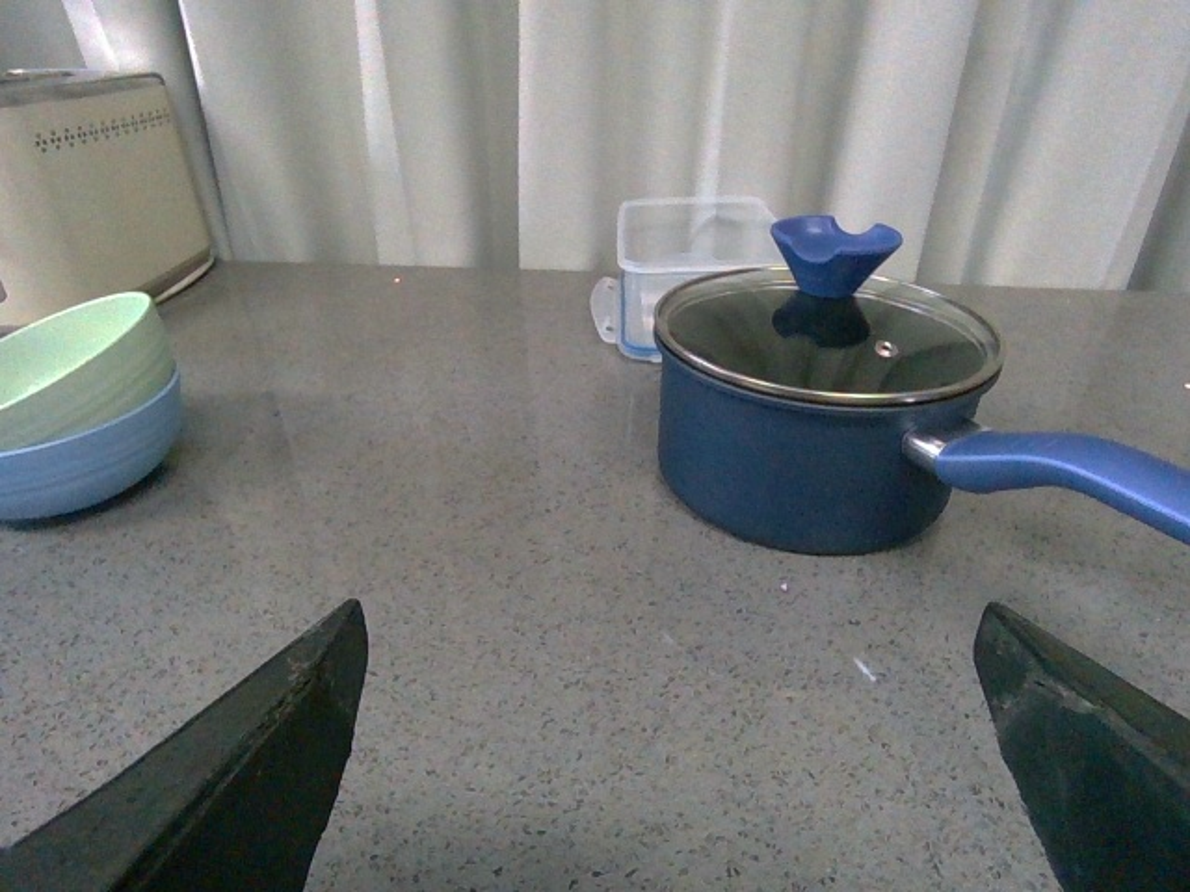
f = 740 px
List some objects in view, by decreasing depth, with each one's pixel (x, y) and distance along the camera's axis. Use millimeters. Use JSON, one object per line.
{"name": "clear plastic container", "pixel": [662, 244], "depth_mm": 726}
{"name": "beige toaster", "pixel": [97, 190], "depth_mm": 586}
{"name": "blue bowl", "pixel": [86, 469], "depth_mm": 359}
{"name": "light green bowl", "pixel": [88, 365], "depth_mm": 345}
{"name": "blue pot", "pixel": [793, 422], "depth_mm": 313}

